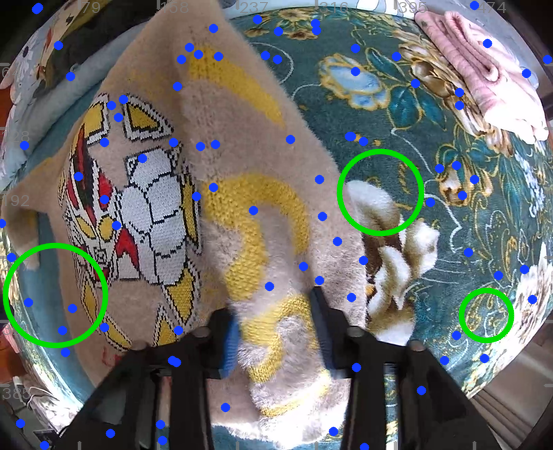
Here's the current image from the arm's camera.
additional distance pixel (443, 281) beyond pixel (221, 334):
10 cm
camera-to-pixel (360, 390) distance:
4 cm
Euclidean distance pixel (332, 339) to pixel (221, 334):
4 cm
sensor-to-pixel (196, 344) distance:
6 cm
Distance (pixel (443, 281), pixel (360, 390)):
20 cm
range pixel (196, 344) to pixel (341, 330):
5 cm
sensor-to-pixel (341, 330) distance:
7 cm
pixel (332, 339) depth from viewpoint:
7 cm
